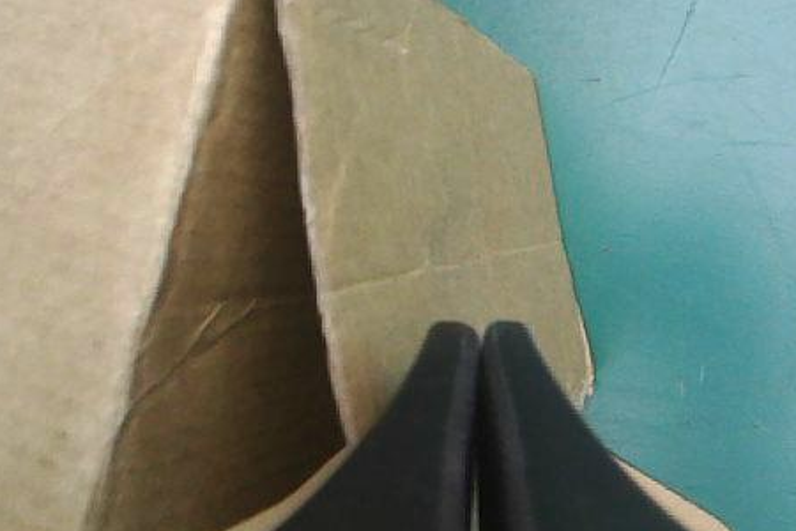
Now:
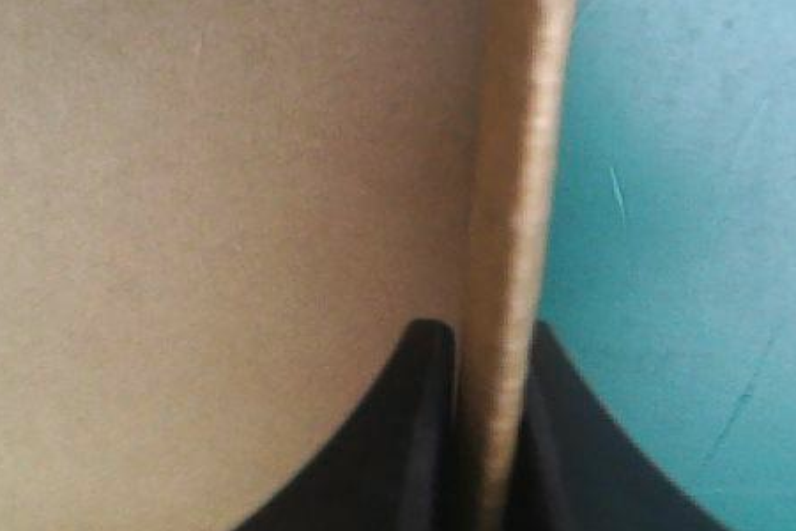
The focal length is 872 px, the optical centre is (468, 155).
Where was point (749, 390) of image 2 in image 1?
[693, 6]
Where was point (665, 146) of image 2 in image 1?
out of view
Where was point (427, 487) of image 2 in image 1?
on the gripper
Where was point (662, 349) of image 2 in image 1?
out of view
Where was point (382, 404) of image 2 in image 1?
on the gripper
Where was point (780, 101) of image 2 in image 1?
out of view
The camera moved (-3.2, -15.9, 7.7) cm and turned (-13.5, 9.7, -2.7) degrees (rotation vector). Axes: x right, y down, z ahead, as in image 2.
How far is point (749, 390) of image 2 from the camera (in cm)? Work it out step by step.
Match in image 1: (693, 6)
Lens distortion: small
With the camera's turn undone = (693, 6) rotated by (13.5, -9.7, 2.7) degrees = (562, -203)
Parallax in y = -203 - 390 = -593 px
Pixels from centre = -203 - 155 = -358 px
Depth = (focal length * move down - pixels from centre * move ahead) / parallax = (872 * (-15.9) - (-358) * 7.7) / (-593) = (-13864.8 - (-2756.6)) / (-593) = -11108.2 / (-593) = 18.7 cm
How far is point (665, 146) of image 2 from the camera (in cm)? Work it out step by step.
Match in image 1: out of view, so can't triangulate
Depth by eye ≈ 18.1 cm
